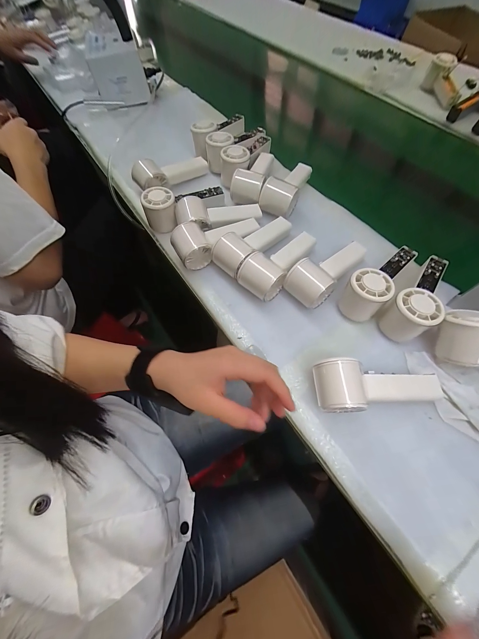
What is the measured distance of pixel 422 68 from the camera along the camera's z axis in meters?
0.706

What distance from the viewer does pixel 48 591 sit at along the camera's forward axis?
144mm

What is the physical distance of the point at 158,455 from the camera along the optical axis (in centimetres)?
33.1

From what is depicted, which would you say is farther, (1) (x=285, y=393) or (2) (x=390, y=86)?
(2) (x=390, y=86)

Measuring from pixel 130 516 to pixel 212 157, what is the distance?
61.4cm

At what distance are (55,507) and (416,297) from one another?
16.33 inches

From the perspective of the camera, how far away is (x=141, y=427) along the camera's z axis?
14.16 inches

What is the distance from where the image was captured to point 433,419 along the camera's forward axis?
312mm

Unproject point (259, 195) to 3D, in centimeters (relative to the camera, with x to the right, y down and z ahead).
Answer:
(3.7, -22.6, 45.5)

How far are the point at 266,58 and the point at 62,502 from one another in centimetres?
190.8

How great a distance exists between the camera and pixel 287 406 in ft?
0.748

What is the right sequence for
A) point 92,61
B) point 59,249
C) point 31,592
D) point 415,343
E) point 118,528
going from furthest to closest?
1. point 92,61
2. point 59,249
3. point 415,343
4. point 118,528
5. point 31,592

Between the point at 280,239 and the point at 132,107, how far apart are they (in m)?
0.629

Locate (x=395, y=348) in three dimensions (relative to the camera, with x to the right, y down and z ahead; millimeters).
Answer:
(223, 41, 357)

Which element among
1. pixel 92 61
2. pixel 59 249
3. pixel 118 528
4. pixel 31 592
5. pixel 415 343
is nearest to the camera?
pixel 31 592

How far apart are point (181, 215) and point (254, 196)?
14.1cm

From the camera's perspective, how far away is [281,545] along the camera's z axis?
1.405 ft

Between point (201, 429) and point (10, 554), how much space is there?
26.2 cm

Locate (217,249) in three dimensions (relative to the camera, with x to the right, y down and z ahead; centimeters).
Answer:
(-3.5, -11.2, 39.8)

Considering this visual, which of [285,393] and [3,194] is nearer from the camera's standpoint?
[285,393]

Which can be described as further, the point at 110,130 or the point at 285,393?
the point at 110,130

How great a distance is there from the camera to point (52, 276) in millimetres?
440

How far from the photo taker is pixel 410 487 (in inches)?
11.13
